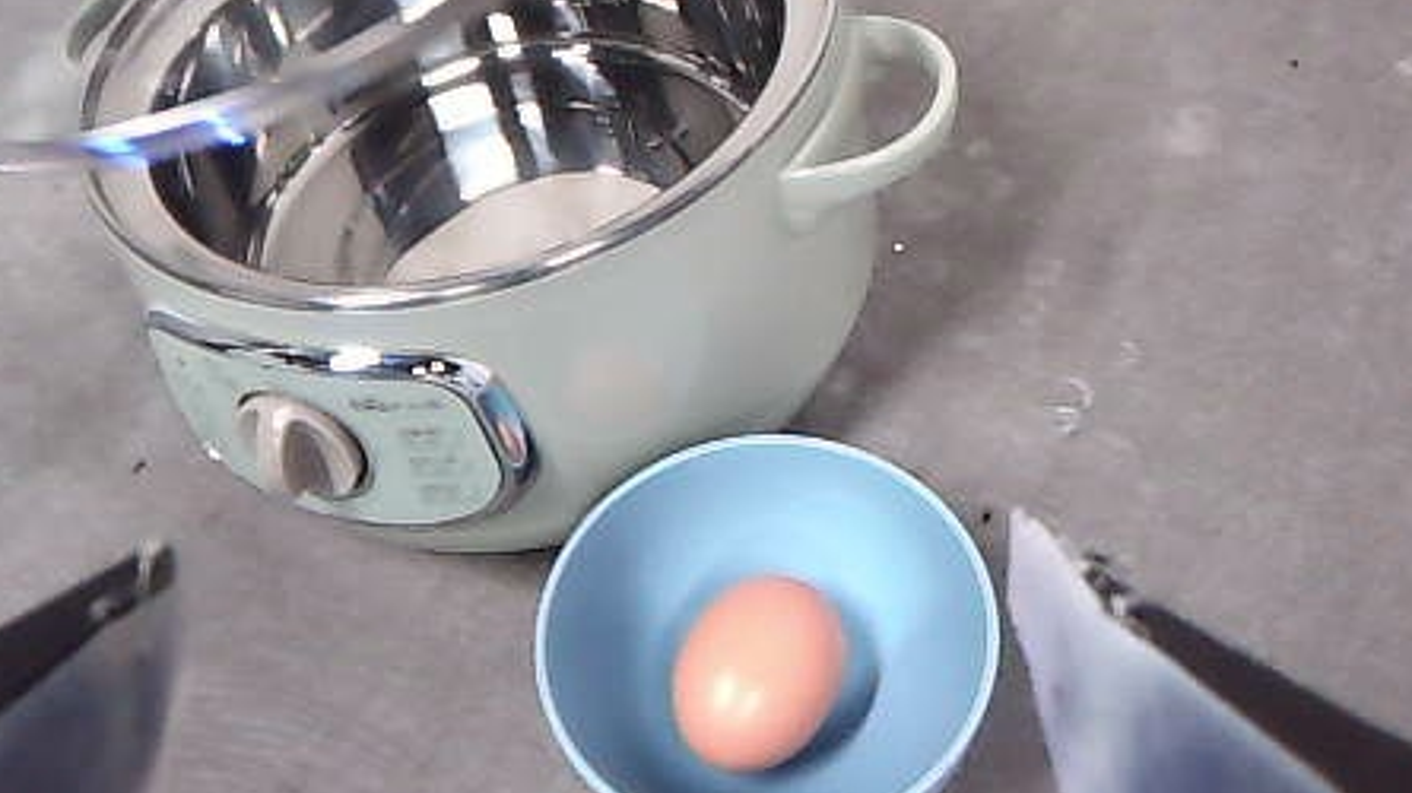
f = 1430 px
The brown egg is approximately 4 cm in width.
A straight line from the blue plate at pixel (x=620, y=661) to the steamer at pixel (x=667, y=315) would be 10 cm long.
